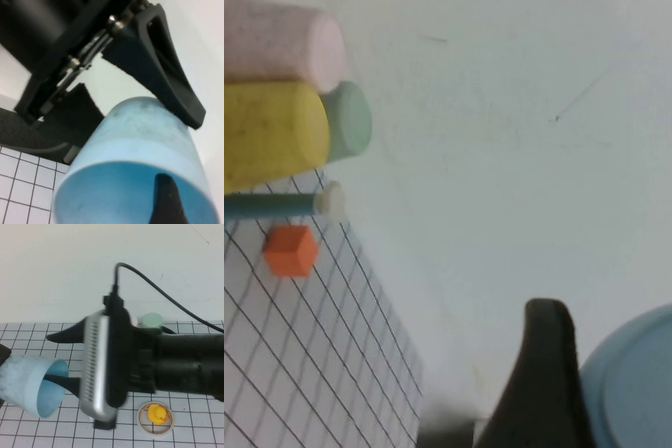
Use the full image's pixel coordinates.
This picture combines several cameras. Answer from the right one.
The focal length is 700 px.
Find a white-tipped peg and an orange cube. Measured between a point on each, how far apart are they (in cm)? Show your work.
White-tipped peg: at (264, 201), depth ~ 56.1 cm
Orange cube: at (290, 251), depth ~ 72.0 cm
Offset across the image ~ 6.1 cm
Depth offset = 72.0 - 56.1 = 15.9 cm
Total distance = sqrt(offset across the image**2 + depth offset**2) = sqrt(6.1**2 + 15.9**2) = 17.0 cm
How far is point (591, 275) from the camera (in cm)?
92.2
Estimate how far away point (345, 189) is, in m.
0.89
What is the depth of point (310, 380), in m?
0.81
